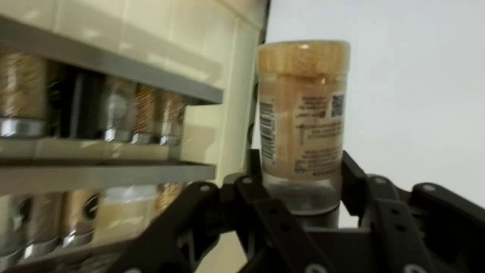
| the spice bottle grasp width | 4.0 centimeters. |
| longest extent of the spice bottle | 8.1 centimeters. |
